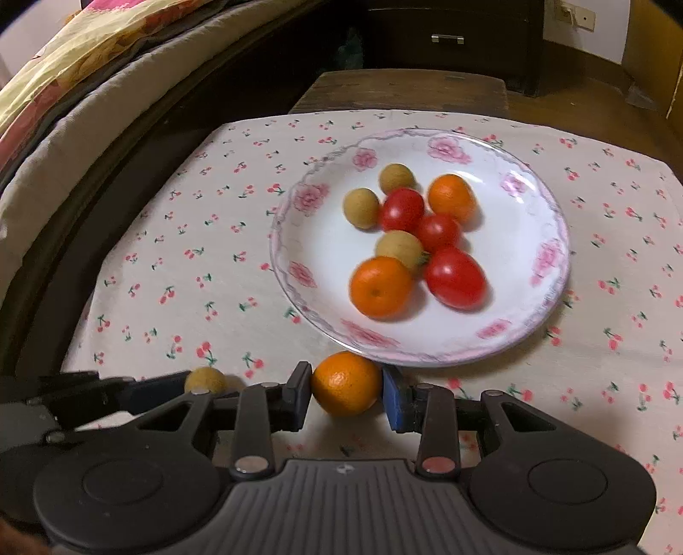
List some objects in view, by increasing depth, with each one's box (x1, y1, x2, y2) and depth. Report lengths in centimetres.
- red tomato: [424, 246, 488, 310], 16.3 cm
- light brown round fruit: [184, 367, 228, 394], 16.8 cm
- light brown round fruit: [375, 230, 423, 273], 18.0 cm
- red tomato: [414, 214, 462, 253], 18.1 cm
- white floral plate: [270, 129, 569, 367], 18.9 cm
- red tomato: [380, 188, 425, 233], 19.5 cm
- light brown round fruit: [343, 188, 381, 230], 20.7 cm
- light brown round fruit: [379, 163, 416, 195], 21.5 cm
- wooden stool: [289, 69, 509, 118], 34.8 cm

